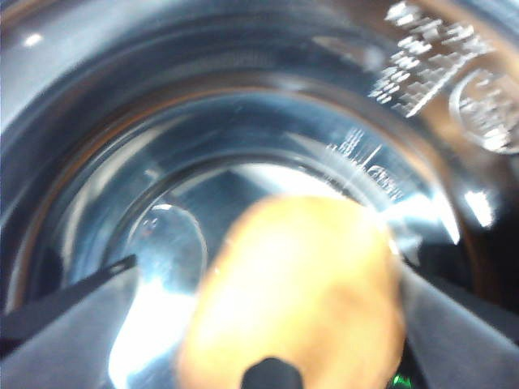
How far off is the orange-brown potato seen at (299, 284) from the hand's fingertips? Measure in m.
0.046 meters

